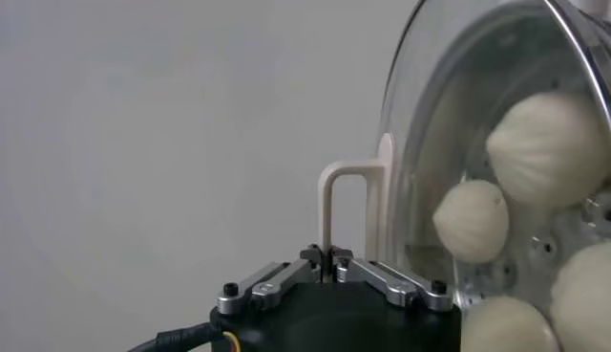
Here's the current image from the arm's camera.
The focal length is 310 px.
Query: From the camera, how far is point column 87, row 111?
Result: 51.9 centimetres
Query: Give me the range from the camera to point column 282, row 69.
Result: 52.0 centimetres
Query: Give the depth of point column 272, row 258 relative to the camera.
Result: 57.4 centimetres
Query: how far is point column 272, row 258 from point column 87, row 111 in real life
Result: 40.2 centimetres
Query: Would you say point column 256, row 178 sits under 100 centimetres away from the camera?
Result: yes
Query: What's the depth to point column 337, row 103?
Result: 53.3 centimetres
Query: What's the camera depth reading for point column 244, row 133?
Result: 53.6 centimetres
